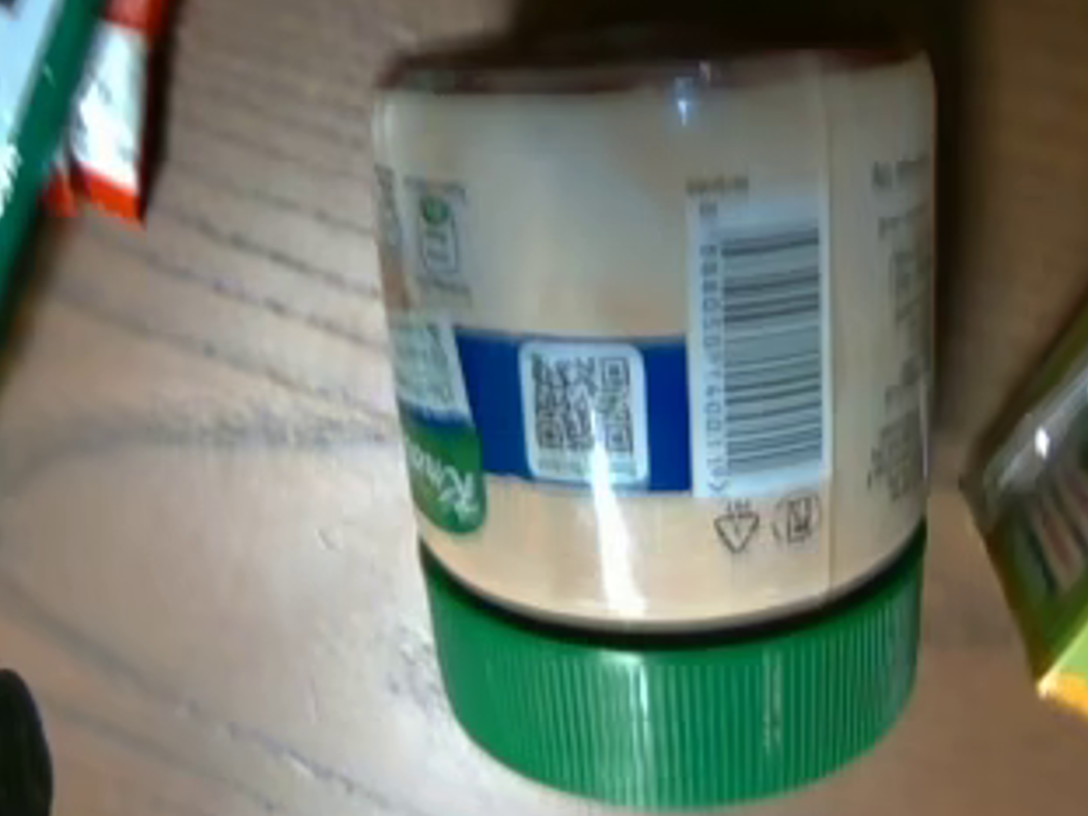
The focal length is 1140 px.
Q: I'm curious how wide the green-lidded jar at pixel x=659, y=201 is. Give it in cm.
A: 6
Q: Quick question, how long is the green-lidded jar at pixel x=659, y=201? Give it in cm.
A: 8
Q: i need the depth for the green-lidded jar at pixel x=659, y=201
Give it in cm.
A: 11
